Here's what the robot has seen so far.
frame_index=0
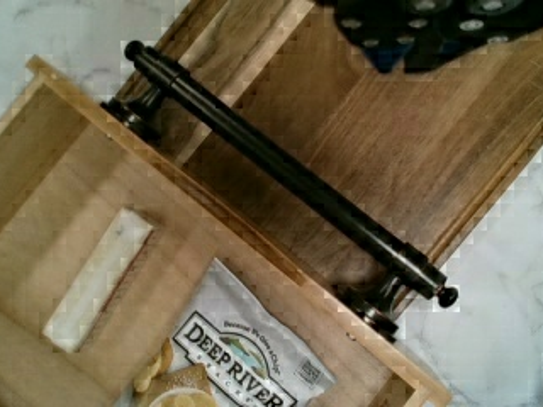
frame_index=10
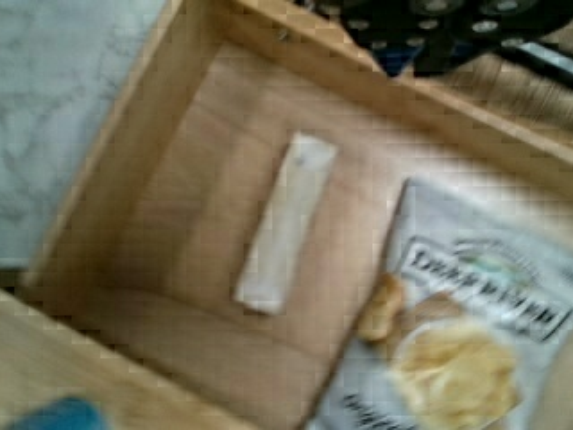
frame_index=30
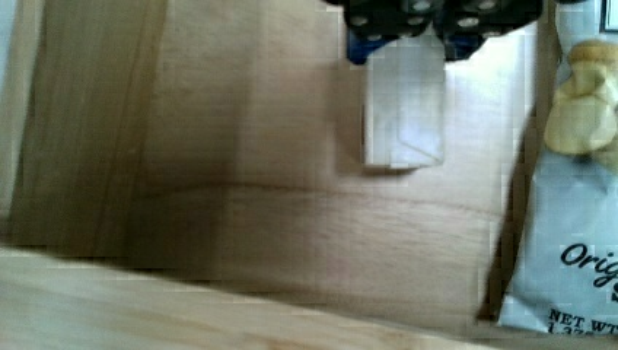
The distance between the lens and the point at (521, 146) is 20.9 cm.
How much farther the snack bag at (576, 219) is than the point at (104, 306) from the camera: 6.6 cm.
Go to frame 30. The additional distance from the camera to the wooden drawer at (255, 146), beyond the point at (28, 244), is 7.3 cm.
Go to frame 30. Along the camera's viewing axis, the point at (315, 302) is 21.4 cm out.
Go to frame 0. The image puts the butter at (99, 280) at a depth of 42.0 cm.
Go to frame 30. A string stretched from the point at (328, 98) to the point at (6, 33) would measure 12.7 cm.
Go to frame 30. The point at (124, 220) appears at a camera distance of 20.7 cm.
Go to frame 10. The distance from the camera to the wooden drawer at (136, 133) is 34.5 cm.
